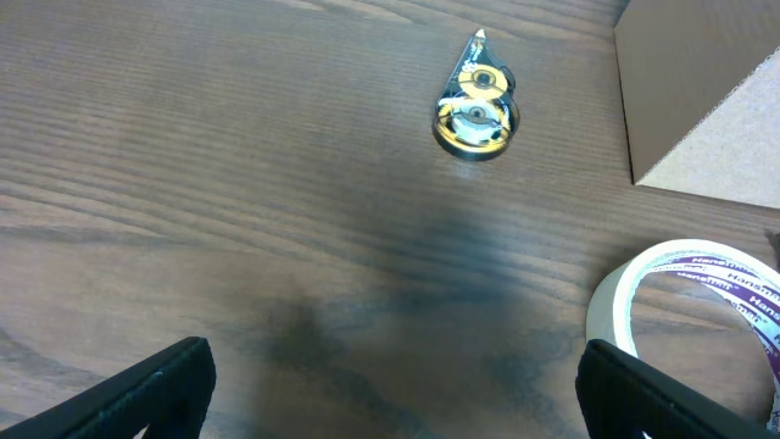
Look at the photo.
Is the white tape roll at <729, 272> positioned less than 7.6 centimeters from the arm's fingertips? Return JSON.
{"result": false}
